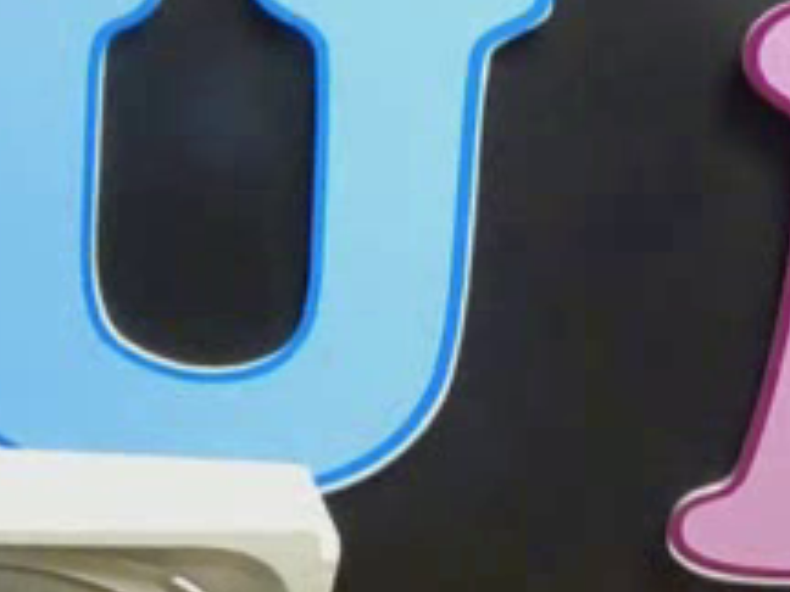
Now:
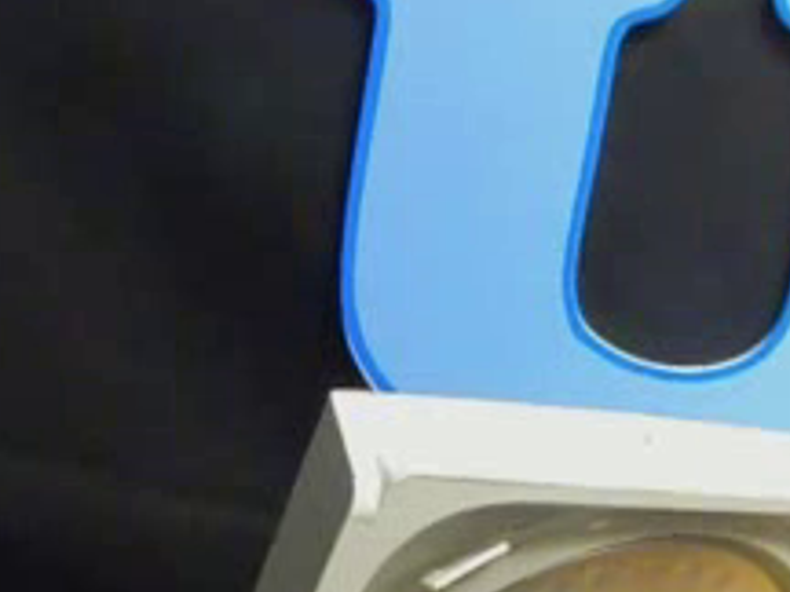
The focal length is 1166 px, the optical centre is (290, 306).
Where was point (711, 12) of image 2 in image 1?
[193, 8]
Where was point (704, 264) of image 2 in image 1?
[223, 264]
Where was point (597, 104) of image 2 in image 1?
[92, 115]
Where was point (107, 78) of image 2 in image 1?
out of view
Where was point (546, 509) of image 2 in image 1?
out of view
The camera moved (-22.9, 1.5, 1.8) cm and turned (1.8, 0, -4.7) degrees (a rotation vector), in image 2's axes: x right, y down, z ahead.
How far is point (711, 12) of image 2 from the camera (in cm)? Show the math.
In image 1: (193, 8)
Lens distortion: too large to triangulate
Estimated depth ≈ 50.6 cm
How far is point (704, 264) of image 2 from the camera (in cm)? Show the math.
In image 1: (223, 264)
Lens distortion: too large to triangulate
Estimated depth ≈ 52.9 cm
